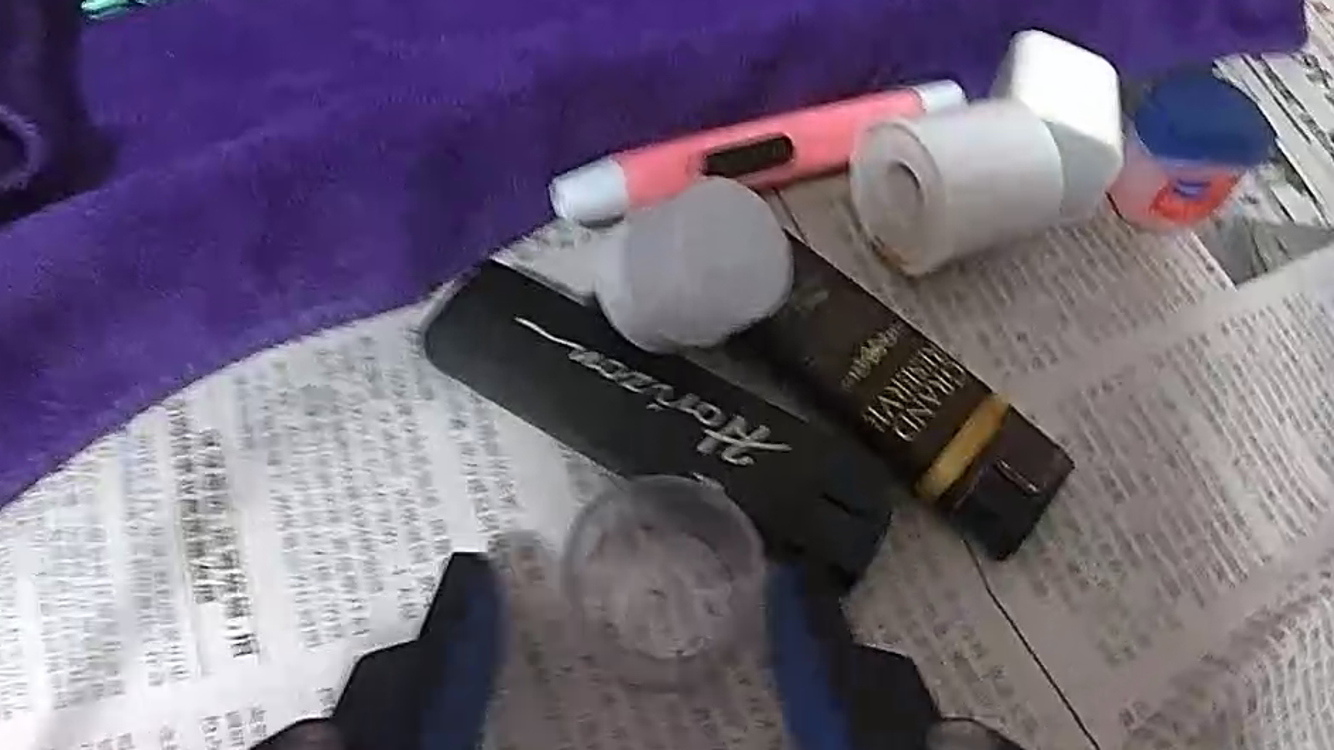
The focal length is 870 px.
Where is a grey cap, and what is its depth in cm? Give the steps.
Location: (696, 265)
Edges: (605, 315), (782, 225)
Size in pixels = √((782 - 605)² + (315 - 225)²) = 199 px
True size ≈ 3.0 cm
Distance from the camera = focal length · true size / size in pixels = 870 · 3.0 / 199 = 13.1 cm
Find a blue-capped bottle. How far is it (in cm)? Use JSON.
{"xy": [1190, 154], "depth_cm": 14.9}
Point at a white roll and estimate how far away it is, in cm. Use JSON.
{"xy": [952, 188], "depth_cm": 13.9}
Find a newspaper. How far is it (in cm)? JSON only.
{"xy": [1282, 507], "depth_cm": 13.6}
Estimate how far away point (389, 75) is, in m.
0.174
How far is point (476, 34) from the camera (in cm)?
18.2
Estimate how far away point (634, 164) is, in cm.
15.0
